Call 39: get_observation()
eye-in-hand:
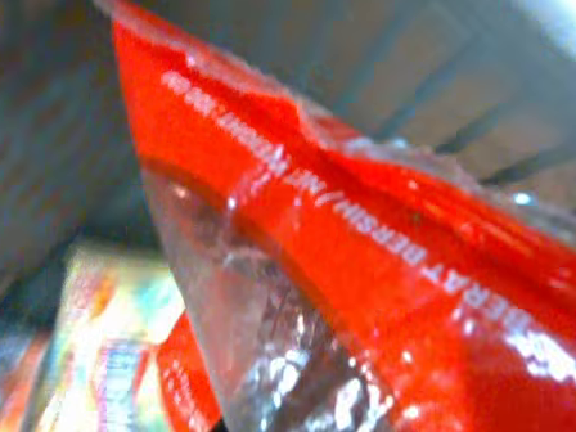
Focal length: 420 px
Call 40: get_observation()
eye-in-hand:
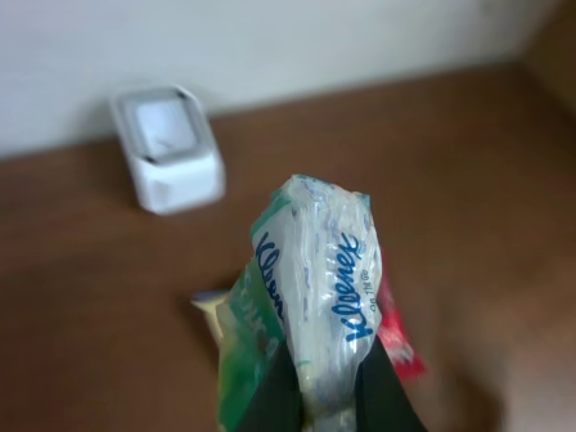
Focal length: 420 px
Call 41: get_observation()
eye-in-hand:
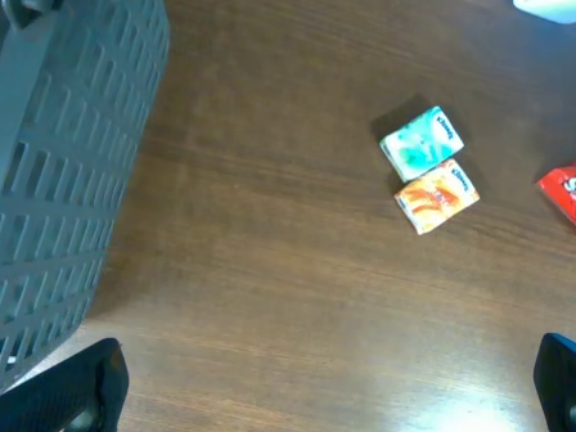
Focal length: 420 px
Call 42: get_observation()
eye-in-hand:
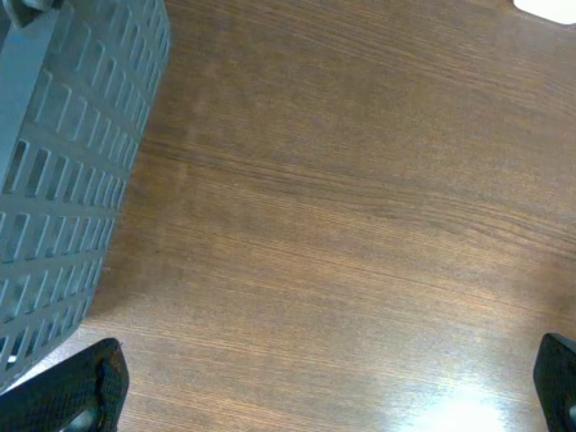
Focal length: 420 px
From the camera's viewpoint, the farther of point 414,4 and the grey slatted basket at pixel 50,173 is point 414,4.
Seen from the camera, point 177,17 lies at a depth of 18.4 in.
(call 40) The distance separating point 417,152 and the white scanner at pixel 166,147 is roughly 15.2 in.
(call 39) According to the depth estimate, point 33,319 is 13.4 in from the camera.
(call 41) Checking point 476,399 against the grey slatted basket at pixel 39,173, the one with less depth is the grey slatted basket at pixel 39,173.
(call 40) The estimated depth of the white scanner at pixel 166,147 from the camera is 18.9 in.
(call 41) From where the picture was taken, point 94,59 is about 10.9 in away.
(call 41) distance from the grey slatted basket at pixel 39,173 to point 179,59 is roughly 10.2 in
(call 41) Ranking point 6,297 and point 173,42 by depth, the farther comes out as point 173,42.
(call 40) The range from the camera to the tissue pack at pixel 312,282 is 3.5 in.
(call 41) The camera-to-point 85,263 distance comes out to 15.3 in.
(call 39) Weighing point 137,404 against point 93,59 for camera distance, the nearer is point 93,59.
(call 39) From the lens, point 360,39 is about 9.1 in away.
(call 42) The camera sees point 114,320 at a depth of 17.6 in.
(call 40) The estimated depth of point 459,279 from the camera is 21.2 in.
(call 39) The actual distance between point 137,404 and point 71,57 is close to 9.3 in.
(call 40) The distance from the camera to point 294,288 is 3.5 in.
